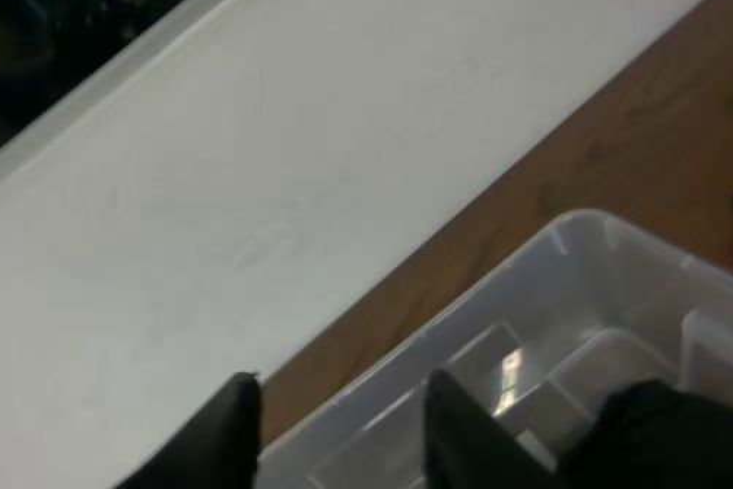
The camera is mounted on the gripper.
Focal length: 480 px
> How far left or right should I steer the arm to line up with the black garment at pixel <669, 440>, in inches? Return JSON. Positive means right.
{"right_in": 8.0}
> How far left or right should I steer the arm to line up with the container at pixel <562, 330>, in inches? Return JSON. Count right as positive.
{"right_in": 7.5}
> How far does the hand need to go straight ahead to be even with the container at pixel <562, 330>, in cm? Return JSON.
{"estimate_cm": 23.9}
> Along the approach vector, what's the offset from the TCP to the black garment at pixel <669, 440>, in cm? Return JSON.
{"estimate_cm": 12.5}
